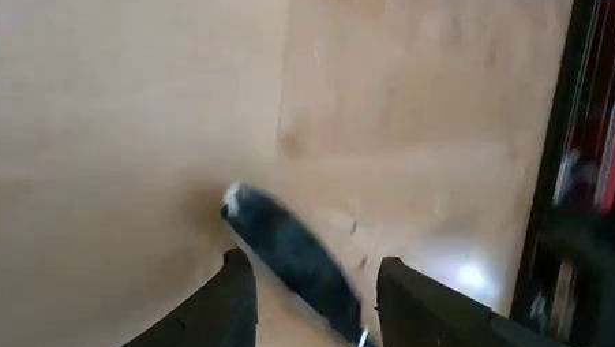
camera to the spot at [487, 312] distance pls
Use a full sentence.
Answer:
Measured from the camera, the spot at [487, 312] is 7.4cm away.
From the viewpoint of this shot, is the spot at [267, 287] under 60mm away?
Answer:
nope
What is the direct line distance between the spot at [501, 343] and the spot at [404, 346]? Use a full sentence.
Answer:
The distance separating the spot at [501, 343] and the spot at [404, 346] is roughly 2.9cm.
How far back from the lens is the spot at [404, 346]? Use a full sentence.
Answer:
The spot at [404, 346] is at a depth of 8.9cm.
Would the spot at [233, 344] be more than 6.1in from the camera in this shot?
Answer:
nope
